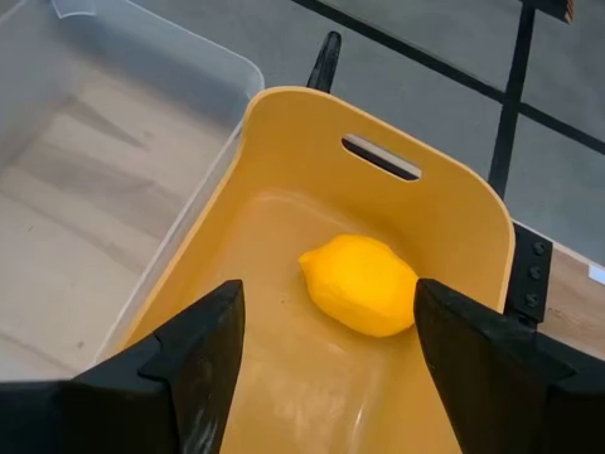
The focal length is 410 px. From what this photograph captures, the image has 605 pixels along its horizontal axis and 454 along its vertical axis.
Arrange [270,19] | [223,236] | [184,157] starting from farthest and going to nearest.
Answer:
[270,19], [184,157], [223,236]

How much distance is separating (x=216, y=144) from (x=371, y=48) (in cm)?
154.8

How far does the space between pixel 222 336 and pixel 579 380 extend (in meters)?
0.06

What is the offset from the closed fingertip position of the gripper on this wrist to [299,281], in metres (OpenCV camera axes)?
(-0.010, 0.013, 0.131)

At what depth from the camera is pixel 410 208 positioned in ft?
0.79

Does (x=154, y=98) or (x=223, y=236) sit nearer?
(x=223, y=236)

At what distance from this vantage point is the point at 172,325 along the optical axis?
0.253 feet

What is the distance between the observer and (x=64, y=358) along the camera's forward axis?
19.7 cm

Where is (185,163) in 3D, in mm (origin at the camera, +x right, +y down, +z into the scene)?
(-74, -41, 260)

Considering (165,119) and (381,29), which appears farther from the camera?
(381,29)

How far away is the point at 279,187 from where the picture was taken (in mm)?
255

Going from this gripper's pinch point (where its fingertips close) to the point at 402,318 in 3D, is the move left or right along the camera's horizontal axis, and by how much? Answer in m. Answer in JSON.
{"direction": "right", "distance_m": 0.043}

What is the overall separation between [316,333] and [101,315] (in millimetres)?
115

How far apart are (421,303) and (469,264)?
0.13 m

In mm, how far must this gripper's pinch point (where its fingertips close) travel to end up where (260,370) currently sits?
123

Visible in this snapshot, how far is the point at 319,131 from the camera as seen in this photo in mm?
221

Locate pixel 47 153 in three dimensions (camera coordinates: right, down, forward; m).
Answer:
(-0.151, -0.044, 0.238)

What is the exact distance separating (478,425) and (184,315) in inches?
2.39

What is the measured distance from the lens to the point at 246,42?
1475 mm

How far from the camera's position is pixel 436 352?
9.3cm

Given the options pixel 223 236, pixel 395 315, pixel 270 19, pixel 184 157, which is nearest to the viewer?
pixel 395 315

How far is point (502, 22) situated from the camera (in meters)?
1.95

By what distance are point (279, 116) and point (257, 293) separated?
97 millimetres

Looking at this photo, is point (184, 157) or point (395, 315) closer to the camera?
point (395, 315)

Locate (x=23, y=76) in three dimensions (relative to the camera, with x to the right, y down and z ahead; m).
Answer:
(-0.156, -0.084, 0.223)

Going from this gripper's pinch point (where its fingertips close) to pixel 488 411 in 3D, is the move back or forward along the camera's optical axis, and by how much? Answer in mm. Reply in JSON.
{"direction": "back", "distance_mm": 35}

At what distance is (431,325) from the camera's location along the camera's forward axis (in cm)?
9.5
